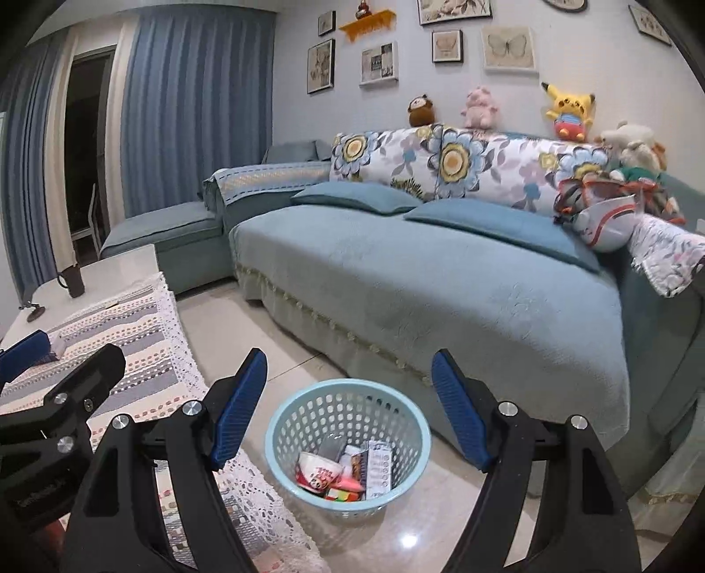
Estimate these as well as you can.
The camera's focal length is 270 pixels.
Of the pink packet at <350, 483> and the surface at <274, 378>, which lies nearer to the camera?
The pink packet at <350, 483>
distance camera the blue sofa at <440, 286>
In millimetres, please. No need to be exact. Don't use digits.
Five hundred thirty-six millimetres
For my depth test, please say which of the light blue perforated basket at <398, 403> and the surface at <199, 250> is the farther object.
The surface at <199, 250>
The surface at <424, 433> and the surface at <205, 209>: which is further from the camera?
The surface at <205, 209>
